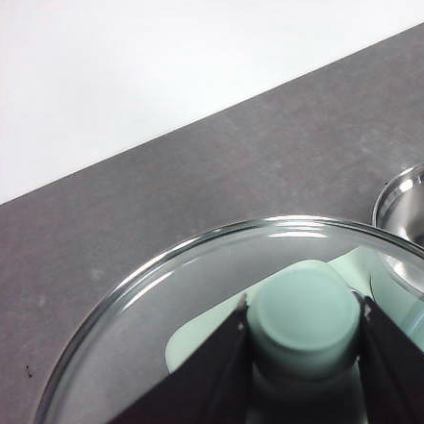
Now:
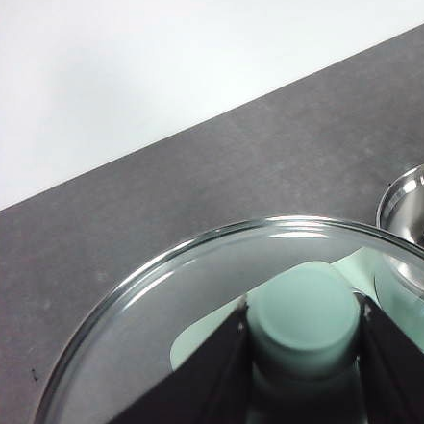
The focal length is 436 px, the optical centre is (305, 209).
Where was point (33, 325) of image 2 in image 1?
[27, 322]
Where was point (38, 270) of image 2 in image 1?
[33, 267]
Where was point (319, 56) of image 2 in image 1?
[317, 54]
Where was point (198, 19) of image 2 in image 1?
[196, 16]
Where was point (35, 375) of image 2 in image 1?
[29, 372]
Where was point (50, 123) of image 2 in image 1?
[46, 119]
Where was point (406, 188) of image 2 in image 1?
[402, 188]
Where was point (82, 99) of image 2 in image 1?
[78, 95]
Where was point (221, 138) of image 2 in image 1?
[218, 136]
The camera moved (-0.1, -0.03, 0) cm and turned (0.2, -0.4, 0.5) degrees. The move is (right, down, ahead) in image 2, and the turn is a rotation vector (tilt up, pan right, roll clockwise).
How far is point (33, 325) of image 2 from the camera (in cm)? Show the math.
In image 1: (27, 322)
Lens distortion: small
Corrected for the turn = (27, 322) rotated by (-0.2, 0.4, -0.5) degrees = (32, 326)
Shift in x = 32 - 33 = -1 px, too small to triangulate
Estimated depth ≈ 48.7 cm
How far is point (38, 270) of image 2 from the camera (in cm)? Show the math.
In image 1: (33, 267)
Lens distortion: small
Corrected for the turn = (33, 267) rotated by (-0.2, 0.4, -0.5) degrees = (38, 271)
Shift in y = 271 - 270 = 1 px, too small to triangulate
Estimated depth ≈ 53.6 cm
